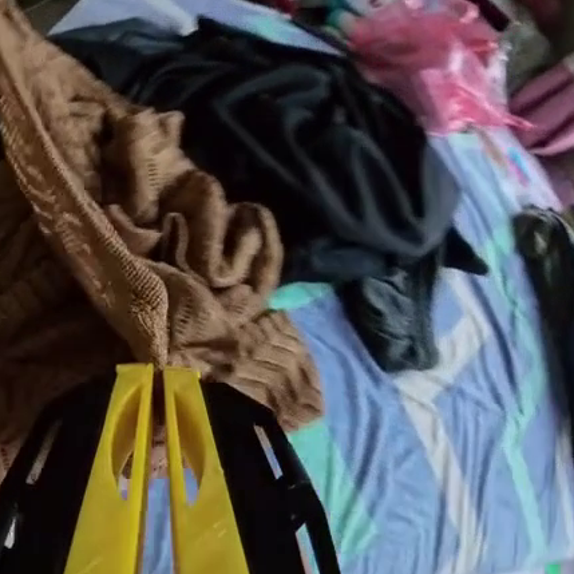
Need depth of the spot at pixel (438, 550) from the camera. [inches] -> about 15 in
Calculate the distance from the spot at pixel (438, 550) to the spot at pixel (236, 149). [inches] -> about 20 in
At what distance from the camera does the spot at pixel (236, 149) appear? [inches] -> about 14 in
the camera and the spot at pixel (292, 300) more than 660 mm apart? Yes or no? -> no
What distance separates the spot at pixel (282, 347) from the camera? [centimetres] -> about 30 cm
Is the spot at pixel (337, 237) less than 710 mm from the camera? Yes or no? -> yes
